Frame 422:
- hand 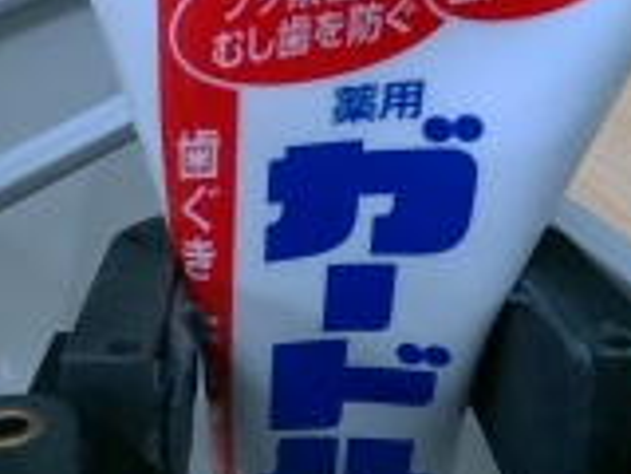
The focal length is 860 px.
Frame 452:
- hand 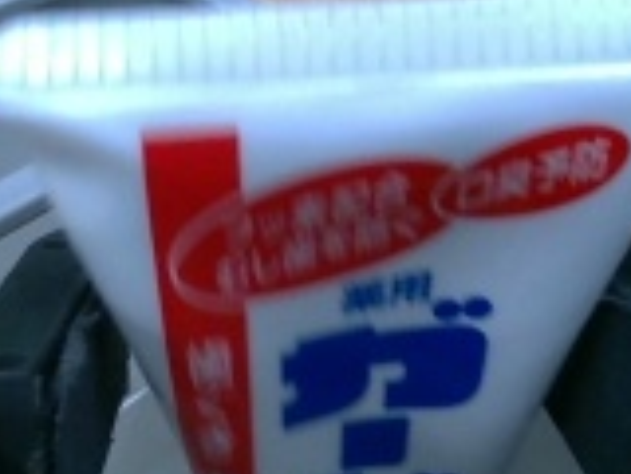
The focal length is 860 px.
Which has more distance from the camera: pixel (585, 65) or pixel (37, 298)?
pixel (37, 298)
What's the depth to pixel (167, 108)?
About 0.054 m.
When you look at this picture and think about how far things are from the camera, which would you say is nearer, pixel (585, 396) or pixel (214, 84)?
Closer: pixel (214, 84)
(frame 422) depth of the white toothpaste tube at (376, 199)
Roughly 0.072 m.
